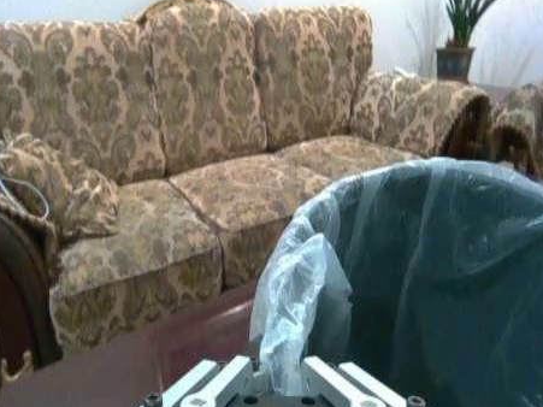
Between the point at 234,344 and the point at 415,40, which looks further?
the point at 415,40

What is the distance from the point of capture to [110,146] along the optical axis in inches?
64.95

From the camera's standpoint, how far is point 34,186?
1.17 metres

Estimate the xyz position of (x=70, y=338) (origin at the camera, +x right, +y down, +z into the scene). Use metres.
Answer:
(-0.606, 0.306, 1.131)

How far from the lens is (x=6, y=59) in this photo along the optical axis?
4.731 feet

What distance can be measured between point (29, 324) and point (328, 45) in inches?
68.33

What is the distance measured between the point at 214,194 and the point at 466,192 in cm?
131.5

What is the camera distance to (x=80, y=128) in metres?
1.58

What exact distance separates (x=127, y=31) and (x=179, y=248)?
2.836 feet

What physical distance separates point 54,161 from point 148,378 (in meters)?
0.84

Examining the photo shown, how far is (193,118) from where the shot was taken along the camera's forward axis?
183.8 cm

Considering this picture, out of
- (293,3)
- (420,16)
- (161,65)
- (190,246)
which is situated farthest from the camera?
(420,16)

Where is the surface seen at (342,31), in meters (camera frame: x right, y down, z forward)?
(0.387, -0.710, 2.216)

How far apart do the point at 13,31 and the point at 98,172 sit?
52.0cm

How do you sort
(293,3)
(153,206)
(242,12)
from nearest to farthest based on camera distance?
1. (153,206)
2. (242,12)
3. (293,3)

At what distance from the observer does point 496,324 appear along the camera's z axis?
0.929 feet

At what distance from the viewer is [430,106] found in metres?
1.93

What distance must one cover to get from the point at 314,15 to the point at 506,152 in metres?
1.08

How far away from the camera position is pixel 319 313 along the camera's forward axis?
0.24 meters

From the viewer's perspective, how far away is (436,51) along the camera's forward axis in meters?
2.98

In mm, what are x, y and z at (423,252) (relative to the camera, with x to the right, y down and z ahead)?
(114, 28, 302)

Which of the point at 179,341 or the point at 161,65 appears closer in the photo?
the point at 179,341

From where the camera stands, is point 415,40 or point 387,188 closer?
point 387,188
